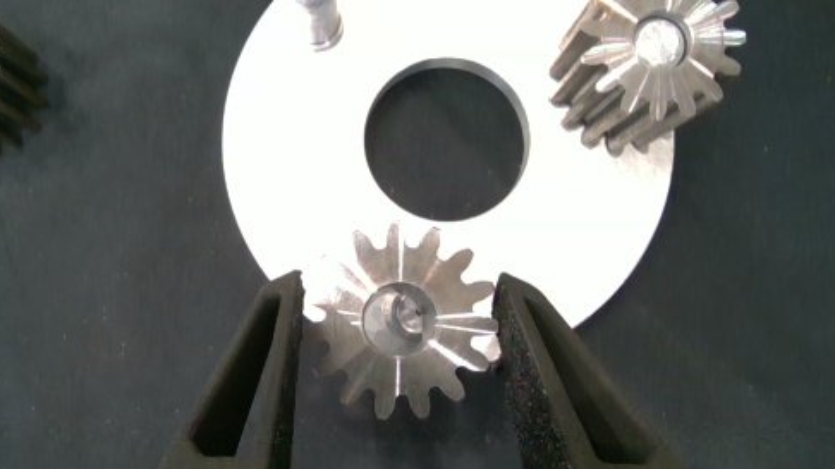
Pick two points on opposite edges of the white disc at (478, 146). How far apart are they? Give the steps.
Physical size ≈ 13.5 cm
Edge pixels: (226, 108), (669, 176)
Size in pixels = √((669 − 226)² + (176 − 108)²) = 448 px
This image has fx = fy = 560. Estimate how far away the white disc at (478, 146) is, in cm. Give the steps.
Distance from the camera = focal length × physical size ÷ size in pixels = 560 × 13.5 ÷ 448 = 16.9 cm
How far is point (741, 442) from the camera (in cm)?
17.3
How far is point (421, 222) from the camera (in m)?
0.168
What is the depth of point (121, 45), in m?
0.179
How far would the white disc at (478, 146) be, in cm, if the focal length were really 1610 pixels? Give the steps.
Distance from the camera = focal length × physical size ÷ size in pixels = 1610 × 13.5 ÷ 448 = 48.5 cm
